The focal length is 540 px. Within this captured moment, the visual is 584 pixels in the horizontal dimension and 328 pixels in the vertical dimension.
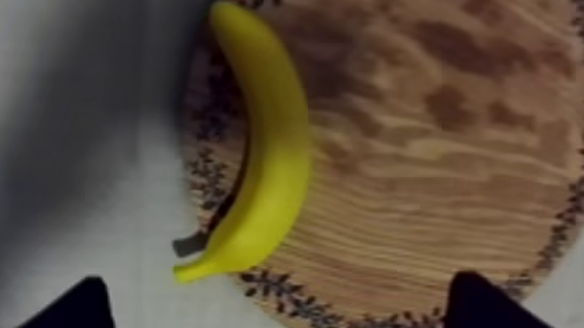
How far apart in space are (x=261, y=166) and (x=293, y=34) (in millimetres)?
75

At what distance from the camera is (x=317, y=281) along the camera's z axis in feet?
1.057

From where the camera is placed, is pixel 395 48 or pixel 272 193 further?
pixel 395 48

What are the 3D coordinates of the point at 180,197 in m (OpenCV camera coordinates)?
(-0.062, 0.018, 0.296)

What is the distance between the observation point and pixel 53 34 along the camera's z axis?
256 mm

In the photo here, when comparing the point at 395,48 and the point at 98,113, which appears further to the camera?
the point at 395,48

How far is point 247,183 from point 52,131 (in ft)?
0.358

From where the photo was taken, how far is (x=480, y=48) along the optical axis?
1.039 ft

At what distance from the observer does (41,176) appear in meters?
0.273

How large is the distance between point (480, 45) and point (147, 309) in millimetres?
259

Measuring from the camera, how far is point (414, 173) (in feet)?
1.068

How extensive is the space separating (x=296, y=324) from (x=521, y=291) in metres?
0.171

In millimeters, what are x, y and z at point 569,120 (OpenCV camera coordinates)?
(193, -31, 342)

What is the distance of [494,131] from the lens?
333 mm

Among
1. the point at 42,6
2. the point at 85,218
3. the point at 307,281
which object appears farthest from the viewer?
the point at 307,281

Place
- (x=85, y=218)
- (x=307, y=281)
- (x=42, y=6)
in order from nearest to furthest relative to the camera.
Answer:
(x=42, y=6) < (x=85, y=218) < (x=307, y=281)

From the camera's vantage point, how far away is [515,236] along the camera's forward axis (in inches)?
13.98

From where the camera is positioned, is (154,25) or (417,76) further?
(417,76)

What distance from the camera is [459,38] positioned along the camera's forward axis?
31.2 cm

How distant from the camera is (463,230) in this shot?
0.346 metres

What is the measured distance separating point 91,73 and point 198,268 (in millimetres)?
117

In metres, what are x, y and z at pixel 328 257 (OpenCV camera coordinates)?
(0.022, 0.056, 0.322)

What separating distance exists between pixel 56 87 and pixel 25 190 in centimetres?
6.0
